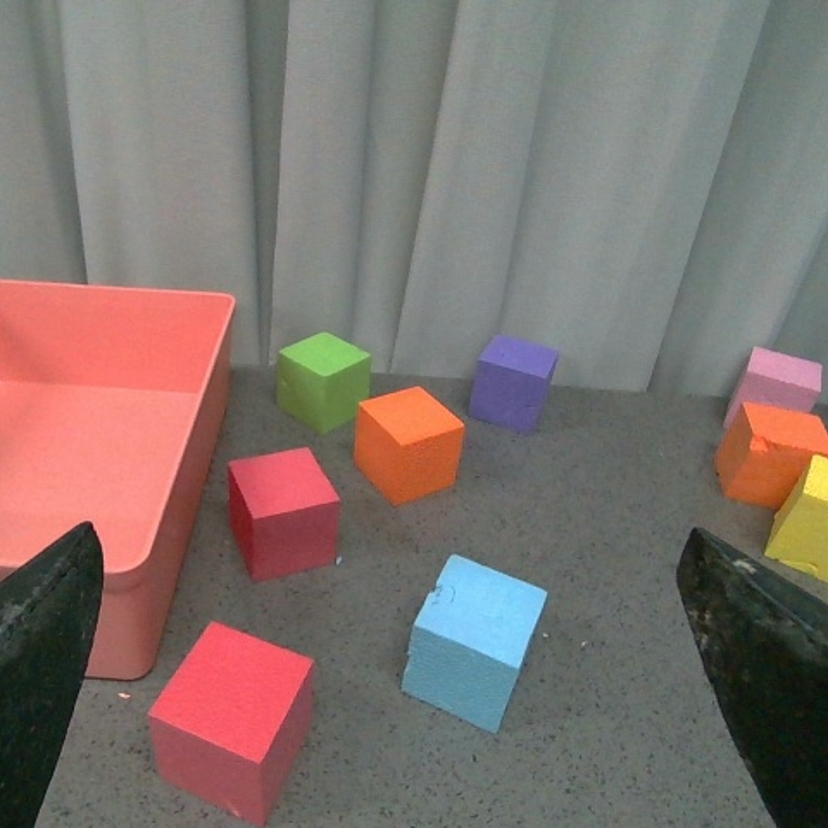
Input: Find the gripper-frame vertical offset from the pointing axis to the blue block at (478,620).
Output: 209 mm down.
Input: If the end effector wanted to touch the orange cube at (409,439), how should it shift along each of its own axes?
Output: 56 mm right, then 197 mm down, then 356 mm forward.
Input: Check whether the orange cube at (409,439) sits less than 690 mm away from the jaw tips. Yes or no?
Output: Yes.
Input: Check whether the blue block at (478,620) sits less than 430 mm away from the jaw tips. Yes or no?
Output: Yes.
